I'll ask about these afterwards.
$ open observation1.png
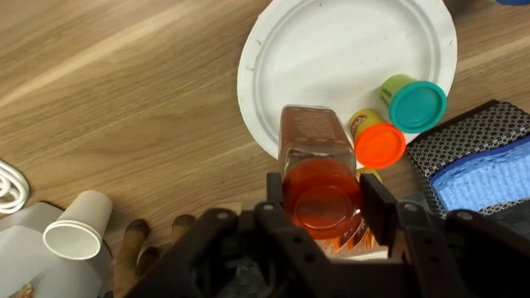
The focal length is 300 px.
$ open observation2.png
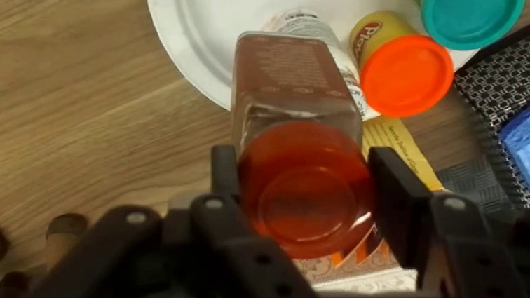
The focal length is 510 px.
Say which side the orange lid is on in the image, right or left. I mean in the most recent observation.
right
